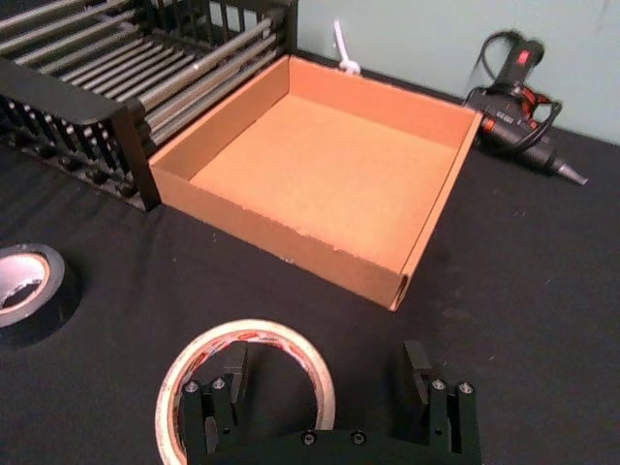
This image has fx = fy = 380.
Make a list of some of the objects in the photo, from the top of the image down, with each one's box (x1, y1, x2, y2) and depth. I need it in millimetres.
black roller conveyor: [0, 0, 296, 209]; 391 mm
white cable tie: [333, 19, 360, 75]; 435 mm
black heat gun: [465, 31, 587, 185]; 334 mm
orange cardboard box: [150, 56, 480, 310]; 322 mm
black tape roll: [0, 244, 80, 347]; 217 mm
beige masking tape roll: [155, 320, 335, 465]; 179 mm

